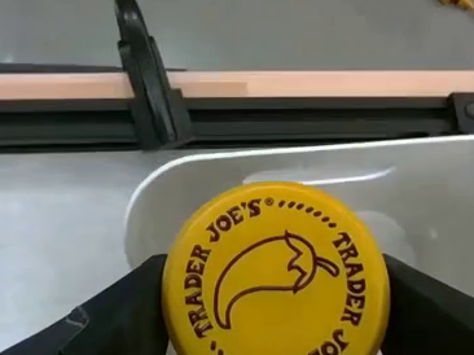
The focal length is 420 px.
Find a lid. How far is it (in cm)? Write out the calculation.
Position in the image: (276, 293)
Endpoints: (162, 297), (389, 297)
Apparent size = 389 - 162 = 227 px
Actual size ≈ 4.6 cm
Distance from the camera = focal length × actual size / apparent size = 420 × 4.6 / 227 = 8.5 cm
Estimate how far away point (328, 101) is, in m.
0.210
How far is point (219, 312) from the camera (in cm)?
8.4
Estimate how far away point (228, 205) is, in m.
0.090
